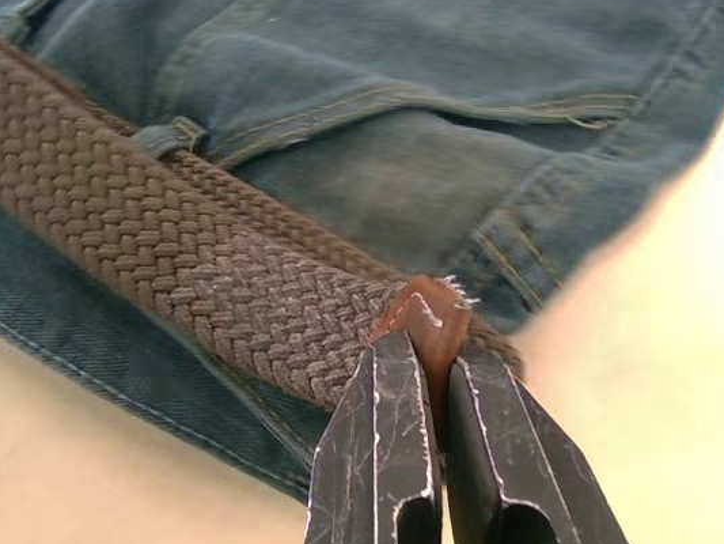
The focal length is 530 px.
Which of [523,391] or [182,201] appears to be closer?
[523,391]

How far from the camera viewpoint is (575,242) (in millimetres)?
138

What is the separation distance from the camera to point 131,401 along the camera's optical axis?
14.2 centimetres

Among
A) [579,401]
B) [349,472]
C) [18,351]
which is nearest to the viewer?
[349,472]

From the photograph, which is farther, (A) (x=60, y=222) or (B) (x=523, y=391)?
(A) (x=60, y=222)

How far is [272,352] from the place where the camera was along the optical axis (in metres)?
0.115

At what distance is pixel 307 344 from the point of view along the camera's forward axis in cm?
11.5

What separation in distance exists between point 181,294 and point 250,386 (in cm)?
2.9

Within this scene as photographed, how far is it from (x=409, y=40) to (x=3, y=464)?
0.551 ft

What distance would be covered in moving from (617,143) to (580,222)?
0.029 metres

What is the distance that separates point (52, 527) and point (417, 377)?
116 millimetres

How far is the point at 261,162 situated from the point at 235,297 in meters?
0.054

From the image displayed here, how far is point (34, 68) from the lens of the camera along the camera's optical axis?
17.4 centimetres

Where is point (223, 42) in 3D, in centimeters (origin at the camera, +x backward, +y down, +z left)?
(-17.7, -7.4, 4.5)

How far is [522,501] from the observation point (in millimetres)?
58

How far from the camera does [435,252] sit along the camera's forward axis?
0.142 meters

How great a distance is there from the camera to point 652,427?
0.120 metres

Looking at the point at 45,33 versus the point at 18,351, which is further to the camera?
the point at 45,33

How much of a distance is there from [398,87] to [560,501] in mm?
132

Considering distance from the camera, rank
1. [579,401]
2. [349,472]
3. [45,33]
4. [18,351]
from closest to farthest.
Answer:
[349,472], [579,401], [18,351], [45,33]

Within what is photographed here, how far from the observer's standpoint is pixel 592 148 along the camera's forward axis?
0.149 m

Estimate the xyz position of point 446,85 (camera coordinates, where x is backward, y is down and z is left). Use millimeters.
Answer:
(-162, -57, -26)

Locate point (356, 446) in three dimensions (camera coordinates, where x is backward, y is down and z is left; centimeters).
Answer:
(-6.5, 2.1, 0.1)
